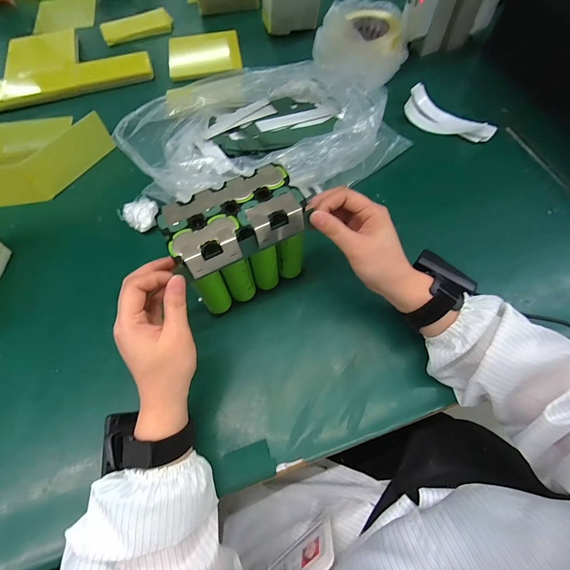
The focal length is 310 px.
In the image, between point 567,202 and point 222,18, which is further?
point 222,18

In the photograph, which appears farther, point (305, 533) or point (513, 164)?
point (513, 164)

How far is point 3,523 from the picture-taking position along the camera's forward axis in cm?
31.6

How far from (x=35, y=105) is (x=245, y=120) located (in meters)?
0.455

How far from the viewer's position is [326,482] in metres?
0.402

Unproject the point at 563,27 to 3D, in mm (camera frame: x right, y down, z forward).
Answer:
(522, -482, 589)

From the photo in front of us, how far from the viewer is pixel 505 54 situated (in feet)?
2.332

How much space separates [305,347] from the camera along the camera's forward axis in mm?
383

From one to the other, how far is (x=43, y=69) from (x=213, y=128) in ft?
1.453

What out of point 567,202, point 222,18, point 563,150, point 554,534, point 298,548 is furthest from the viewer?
point 222,18

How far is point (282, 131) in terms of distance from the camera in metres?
0.503

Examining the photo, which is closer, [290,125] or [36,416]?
[36,416]

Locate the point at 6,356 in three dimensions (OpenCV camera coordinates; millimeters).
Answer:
(-351, 91, 395)

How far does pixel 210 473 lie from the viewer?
30.6cm

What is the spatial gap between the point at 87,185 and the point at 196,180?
25.1cm

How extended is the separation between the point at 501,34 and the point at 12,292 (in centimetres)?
108.2

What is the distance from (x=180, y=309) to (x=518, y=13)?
3.035 feet

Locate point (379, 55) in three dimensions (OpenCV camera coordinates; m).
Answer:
(0.160, -0.391, 0.534)

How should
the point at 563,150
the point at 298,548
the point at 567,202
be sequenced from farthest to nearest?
the point at 563,150 > the point at 567,202 > the point at 298,548

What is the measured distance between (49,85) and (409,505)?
0.900 m

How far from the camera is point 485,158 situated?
508 millimetres

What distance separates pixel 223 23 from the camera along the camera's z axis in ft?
2.412

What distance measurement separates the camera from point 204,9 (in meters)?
0.708
